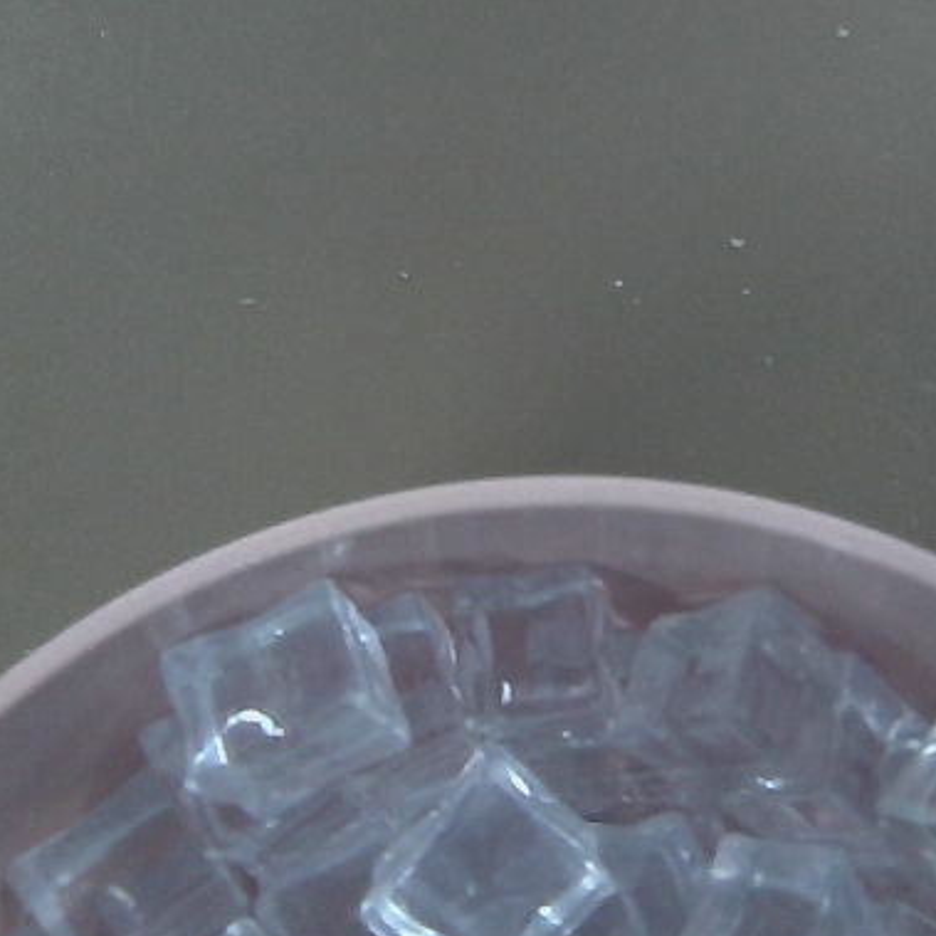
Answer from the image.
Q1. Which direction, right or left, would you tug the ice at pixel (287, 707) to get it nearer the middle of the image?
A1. right

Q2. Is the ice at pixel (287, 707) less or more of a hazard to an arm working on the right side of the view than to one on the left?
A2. less

